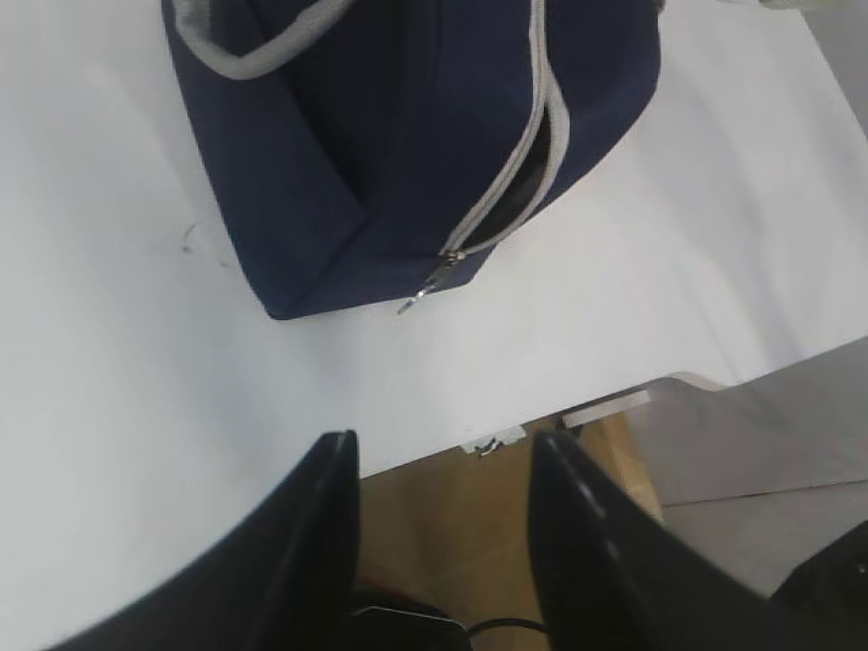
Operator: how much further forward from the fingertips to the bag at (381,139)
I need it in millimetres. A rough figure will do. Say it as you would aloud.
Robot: One hundred eighty-one millimetres.
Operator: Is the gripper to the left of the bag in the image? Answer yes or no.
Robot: No.
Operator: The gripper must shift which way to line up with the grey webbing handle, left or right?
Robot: Left.
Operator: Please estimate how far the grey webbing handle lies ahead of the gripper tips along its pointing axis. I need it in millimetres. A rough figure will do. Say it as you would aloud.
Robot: Two hundred six millimetres.
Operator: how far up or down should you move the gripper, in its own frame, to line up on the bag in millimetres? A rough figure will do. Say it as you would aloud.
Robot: Forty millimetres up.
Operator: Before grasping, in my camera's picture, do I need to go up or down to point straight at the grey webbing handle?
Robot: Up.
